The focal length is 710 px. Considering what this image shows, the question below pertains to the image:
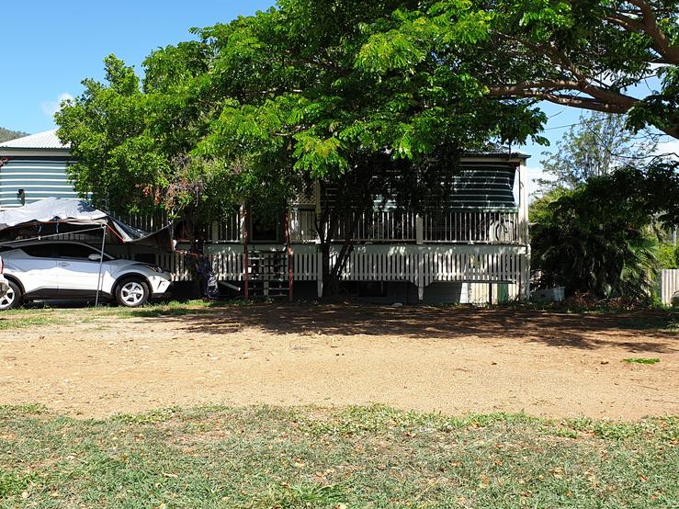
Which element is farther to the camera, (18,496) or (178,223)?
(178,223)

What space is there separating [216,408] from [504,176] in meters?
15.2

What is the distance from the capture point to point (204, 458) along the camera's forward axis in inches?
149

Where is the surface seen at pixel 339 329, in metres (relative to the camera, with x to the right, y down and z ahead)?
(-0.01, 1.08, 10.31)

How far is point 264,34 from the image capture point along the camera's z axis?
35.3ft

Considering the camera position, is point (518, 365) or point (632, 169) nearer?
point (518, 365)

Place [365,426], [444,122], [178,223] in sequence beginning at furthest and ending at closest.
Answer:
[178,223], [444,122], [365,426]

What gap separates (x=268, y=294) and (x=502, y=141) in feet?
26.5

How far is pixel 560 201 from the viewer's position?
14.2 m

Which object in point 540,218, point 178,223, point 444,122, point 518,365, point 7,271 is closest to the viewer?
point 518,365

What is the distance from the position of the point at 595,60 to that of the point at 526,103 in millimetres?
2031

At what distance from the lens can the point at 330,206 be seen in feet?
55.3

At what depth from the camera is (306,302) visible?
15543mm

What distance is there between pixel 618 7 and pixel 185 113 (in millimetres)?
6826

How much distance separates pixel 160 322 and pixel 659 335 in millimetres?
7228

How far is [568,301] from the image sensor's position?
15840mm

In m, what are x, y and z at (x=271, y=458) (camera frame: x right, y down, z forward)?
(-0.37, 1.10, 3.80)

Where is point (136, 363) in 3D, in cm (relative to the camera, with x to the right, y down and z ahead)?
(-200, 107, 688)

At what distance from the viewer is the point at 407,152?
8.57 metres

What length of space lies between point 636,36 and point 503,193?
8.45 m

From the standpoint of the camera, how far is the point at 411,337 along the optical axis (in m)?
9.34

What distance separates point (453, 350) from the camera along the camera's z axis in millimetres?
8058

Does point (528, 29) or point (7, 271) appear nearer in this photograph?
point (528, 29)
